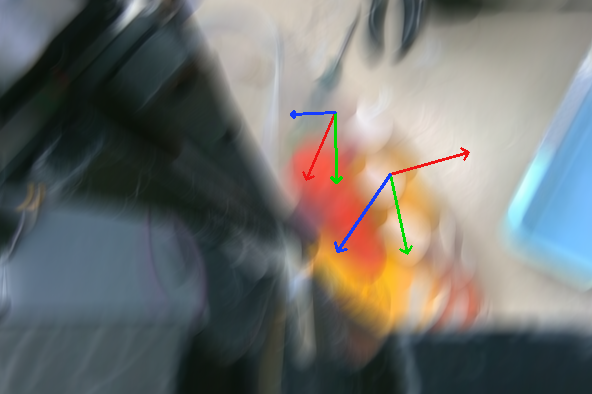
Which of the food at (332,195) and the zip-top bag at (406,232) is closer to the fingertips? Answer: food
